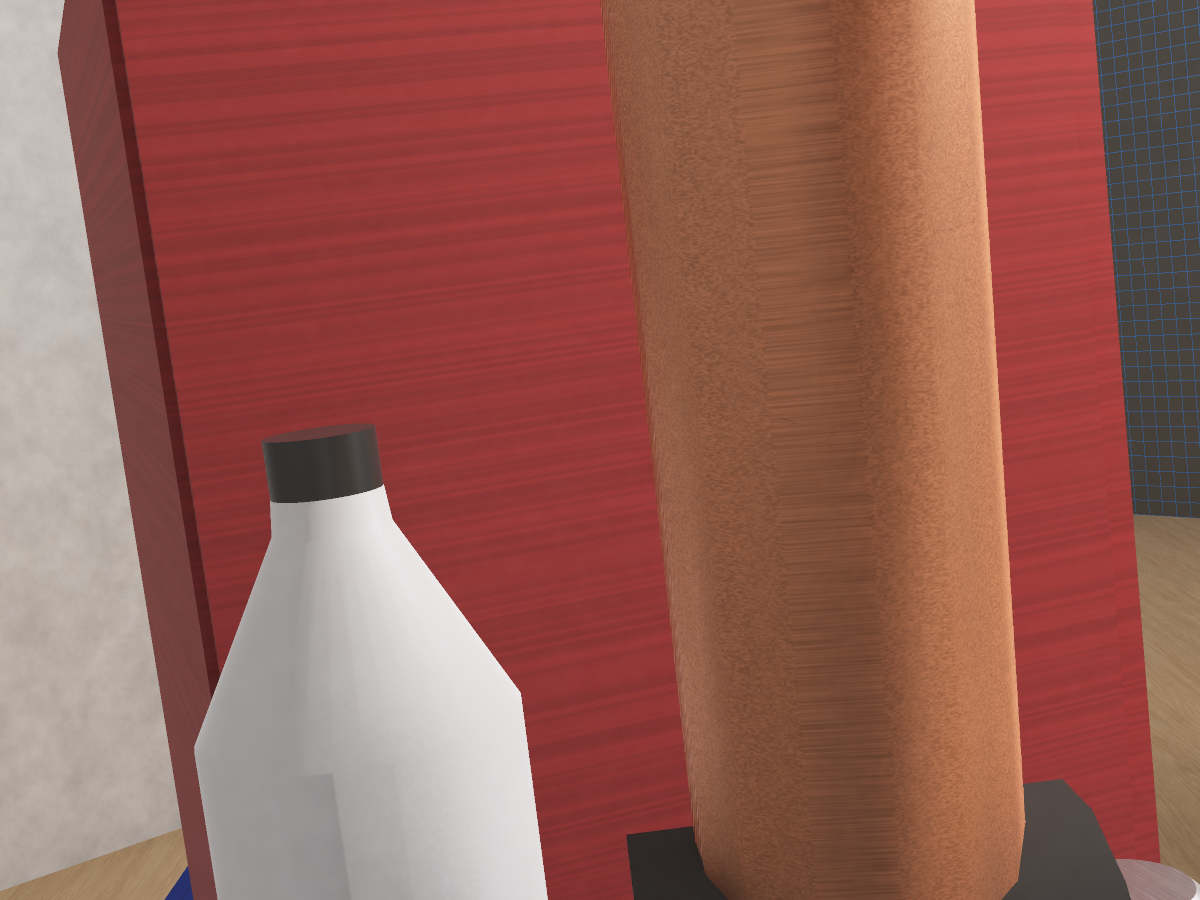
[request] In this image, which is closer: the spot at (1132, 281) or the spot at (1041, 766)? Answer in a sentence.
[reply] Between the spot at (1132, 281) and the spot at (1041, 766), the one more in the foreground is the spot at (1041, 766).
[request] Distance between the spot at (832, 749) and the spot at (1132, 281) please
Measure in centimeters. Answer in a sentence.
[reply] The straight-line distance between the spot at (832, 749) and the spot at (1132, 281) is 441.6 cm.
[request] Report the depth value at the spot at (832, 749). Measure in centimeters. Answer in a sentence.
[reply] In camera coordinates, the spot at (832, 749) has a depth of 32.2 cm.
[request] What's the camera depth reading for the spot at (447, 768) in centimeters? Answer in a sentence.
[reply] From where the picture was taken, the spot at (447, 768) is about 40.4 cm away.
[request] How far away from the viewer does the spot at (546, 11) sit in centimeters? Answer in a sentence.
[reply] In camera coordinates, the spot at (546, 11) has a depth of 49.6 cm.
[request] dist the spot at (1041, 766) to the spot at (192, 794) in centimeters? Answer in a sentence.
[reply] The distance of the spot at (1041, 766) from the spot at (192, 794) is about 34.2 cm.
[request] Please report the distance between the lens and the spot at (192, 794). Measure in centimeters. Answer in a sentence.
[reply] In this image, the depth of the spot at (192, 794) is roughly 67.4 cm.
